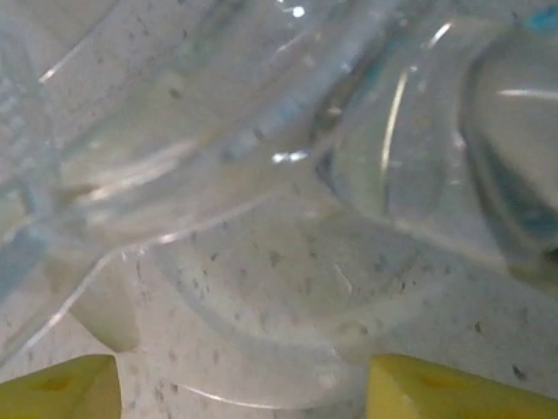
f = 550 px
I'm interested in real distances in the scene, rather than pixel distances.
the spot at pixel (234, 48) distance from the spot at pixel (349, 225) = 2.6 in.
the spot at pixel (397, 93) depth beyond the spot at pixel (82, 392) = 2.5 in.
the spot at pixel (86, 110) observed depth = 7.1 in.
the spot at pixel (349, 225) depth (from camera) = 5.6 in.
